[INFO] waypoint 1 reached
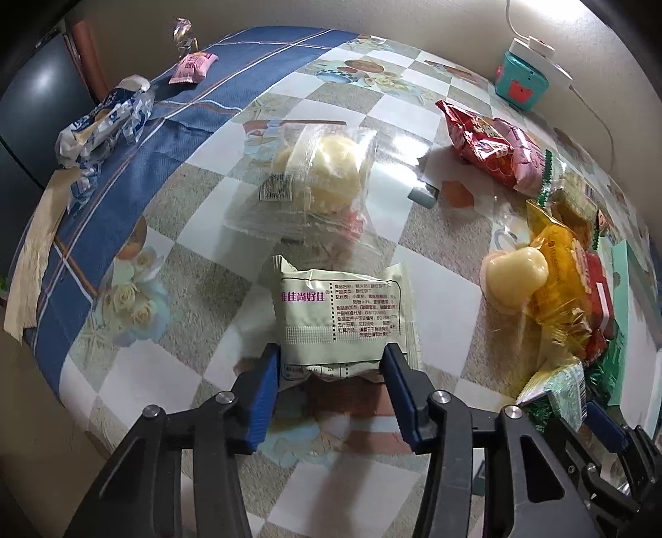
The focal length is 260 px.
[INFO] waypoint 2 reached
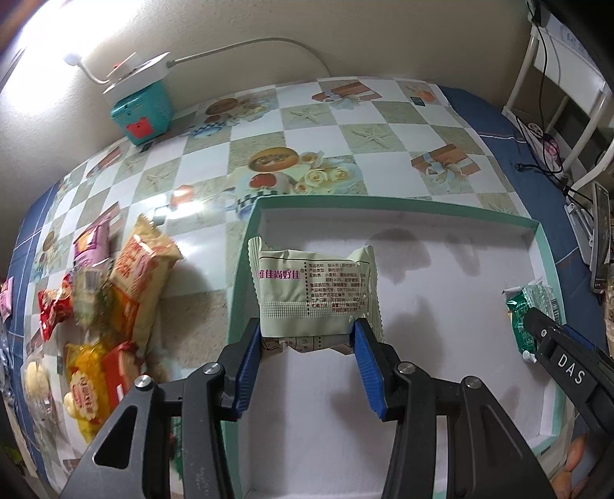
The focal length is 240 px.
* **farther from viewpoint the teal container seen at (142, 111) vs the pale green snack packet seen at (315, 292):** teal container
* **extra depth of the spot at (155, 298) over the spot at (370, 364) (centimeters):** 7.7
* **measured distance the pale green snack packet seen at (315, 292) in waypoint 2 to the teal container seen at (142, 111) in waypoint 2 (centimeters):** 34.7
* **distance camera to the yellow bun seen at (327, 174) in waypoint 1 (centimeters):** 11.4
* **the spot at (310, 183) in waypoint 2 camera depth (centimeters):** 21.0
